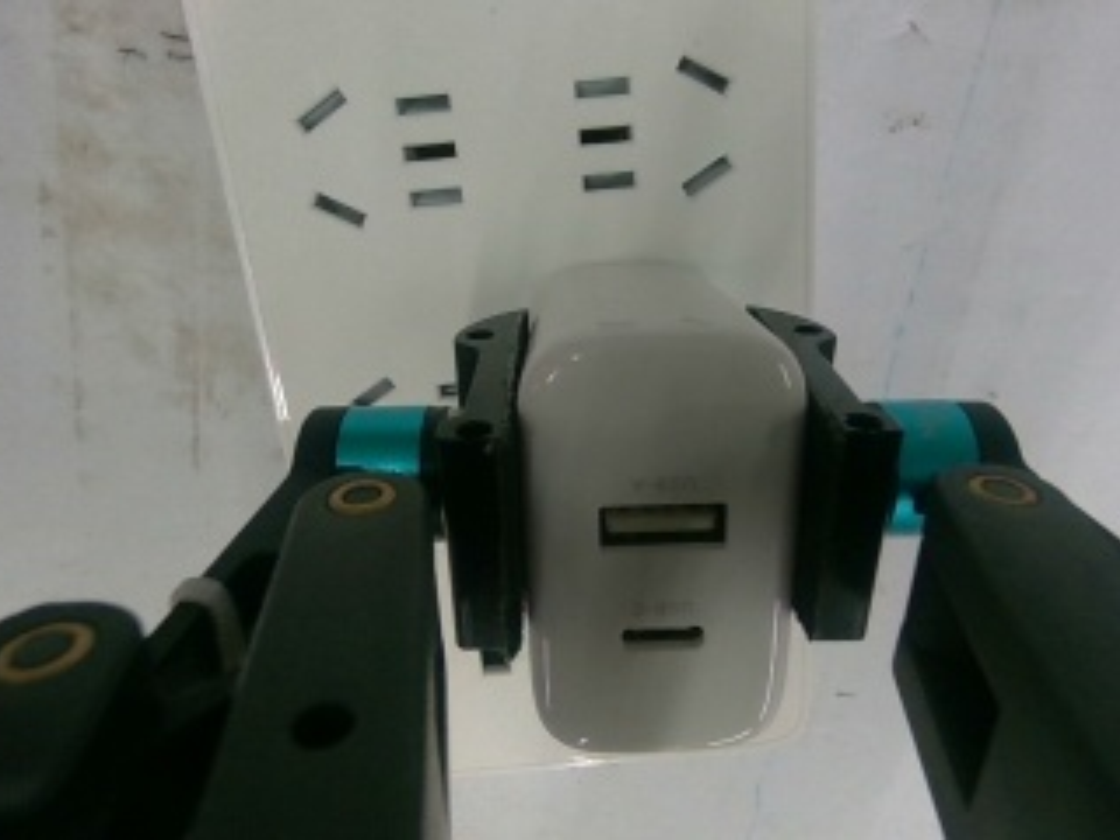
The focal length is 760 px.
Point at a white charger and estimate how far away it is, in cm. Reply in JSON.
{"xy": [663, 383], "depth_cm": 6.9}
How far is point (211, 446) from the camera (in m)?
0.154
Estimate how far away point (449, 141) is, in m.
0.109
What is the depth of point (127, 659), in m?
0.047
